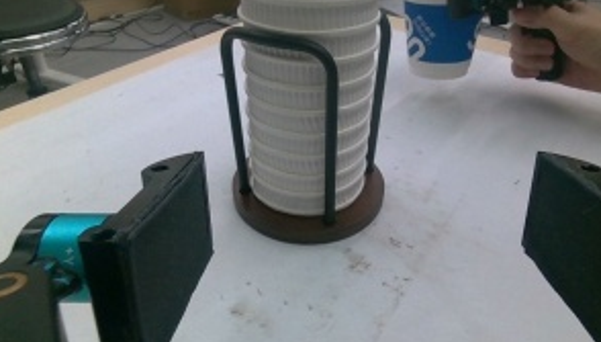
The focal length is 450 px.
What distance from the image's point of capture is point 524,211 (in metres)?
0.306

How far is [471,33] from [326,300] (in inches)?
10.89

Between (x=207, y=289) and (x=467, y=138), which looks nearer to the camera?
(x=207, y=289)

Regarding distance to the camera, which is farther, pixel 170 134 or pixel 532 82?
pixel 532 82

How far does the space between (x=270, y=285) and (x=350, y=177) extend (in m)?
0.082

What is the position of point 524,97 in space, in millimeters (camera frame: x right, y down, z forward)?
(239, -79, 458)

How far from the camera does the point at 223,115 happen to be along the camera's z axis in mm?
420

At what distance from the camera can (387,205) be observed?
0.313 meters

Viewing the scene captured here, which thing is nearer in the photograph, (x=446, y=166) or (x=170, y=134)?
(x=446, y=166)

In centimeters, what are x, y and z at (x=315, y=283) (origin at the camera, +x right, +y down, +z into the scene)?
(0.9, 6.5, 25.8)

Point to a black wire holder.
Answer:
(305, 130)

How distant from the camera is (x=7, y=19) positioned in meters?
1.014

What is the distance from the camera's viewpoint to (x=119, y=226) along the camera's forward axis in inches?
2.90

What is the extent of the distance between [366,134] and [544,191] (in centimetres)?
18.8

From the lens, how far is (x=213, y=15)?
8.828 feet

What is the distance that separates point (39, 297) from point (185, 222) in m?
0.033

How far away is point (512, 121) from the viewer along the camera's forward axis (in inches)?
16.27

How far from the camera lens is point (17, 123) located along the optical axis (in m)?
0.409
